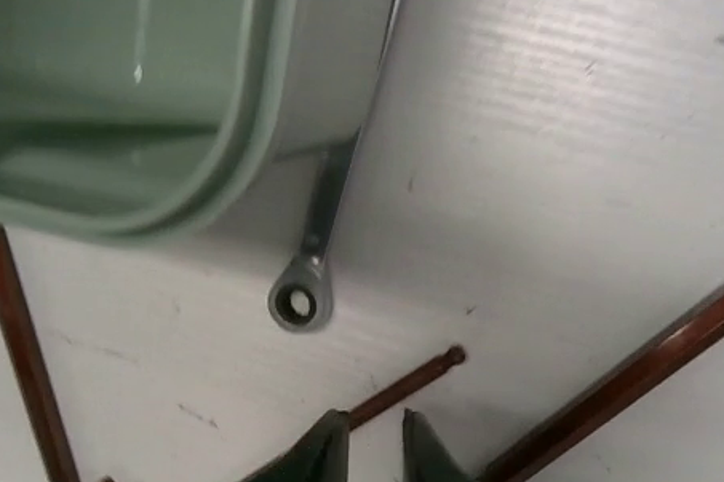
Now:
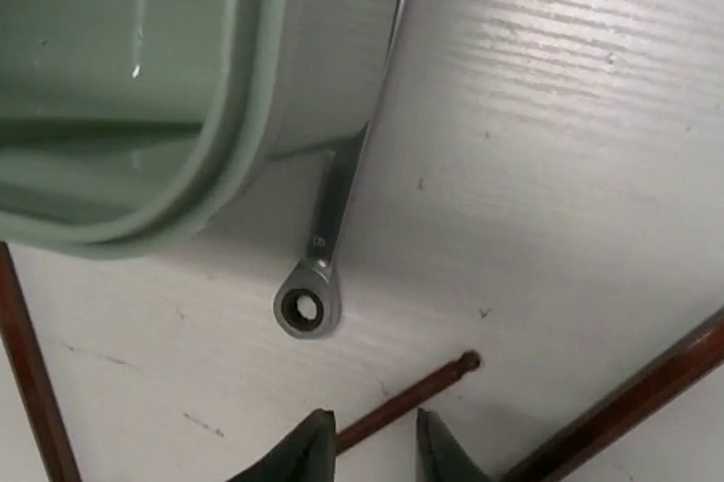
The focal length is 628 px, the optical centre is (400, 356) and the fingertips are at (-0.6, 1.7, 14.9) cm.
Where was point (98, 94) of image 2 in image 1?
[100, 94]
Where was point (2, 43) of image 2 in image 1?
[7, 43]
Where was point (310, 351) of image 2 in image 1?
[303, 346]
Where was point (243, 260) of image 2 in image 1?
[239, 257]
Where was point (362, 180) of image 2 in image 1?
[354, 180]
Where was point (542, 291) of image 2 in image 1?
[525, 289]
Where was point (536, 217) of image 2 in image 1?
[519, 219]
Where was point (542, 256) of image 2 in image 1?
[525, 255]
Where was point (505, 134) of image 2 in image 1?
[491, 139]
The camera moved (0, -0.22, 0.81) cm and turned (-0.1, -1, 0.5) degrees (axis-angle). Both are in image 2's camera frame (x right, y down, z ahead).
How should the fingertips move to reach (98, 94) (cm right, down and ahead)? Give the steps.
Same point in image 1: (100, 94)
Lens distortion: small
With the camera's turn undone = (100, 94) rotated by (0.1, 1, -0.5) degrees = (111, 97)
Shift in x = 111 - 98 = 13 px
Pixels from centre = 111 - 400 = -289 px
Depth = (focal length * move right - pixels from centre * move ahead) / shift = (628 * 0 - (-289) * 0.81) / 13 = (0 - (-234.09)) / 13 = 234.09 / 13 = 18.0 cm
Right of the camera ~ -8.8 cm
Down from the camera ~ -7.6 cm
Offset = (right, down, depth) - fingertips = (-8.8, -7.6, 18.0) - (-0.6, 1.7, 14.9) = (-8.2, -9.3, 3.1) cm
Between the fingers? no
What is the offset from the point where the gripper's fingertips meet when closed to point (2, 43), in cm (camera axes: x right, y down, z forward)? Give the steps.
Same point in image 1: (7, 43)
Lens distortion: small
With the camera's turn undone = (7, 43) rotated by (0.1, 1, -0.5) degrees = (19, 48)
Shift in x = 19 - 2 = 17 px
Pixels from centre = 19 - 400 = -381 px
Depth = (focal length * move right - pixels from centre * move ahead) / shift = (628 * 0 - (-381) * 0.81) / 17 = (0 - (-308.61)) / 17 = 308.61 / 17 = 18.2 cm
Right of the camera ~ -11.7 cm
Down from the camera ~ -9.2 cm
Offset = (right, down, depth) - fingertips = (-11.7, -9.2, 18.2) - (-0.6, 1.7, 14.9) = (-11.1, -10.9, 3.3) cm
Between the fingers? no
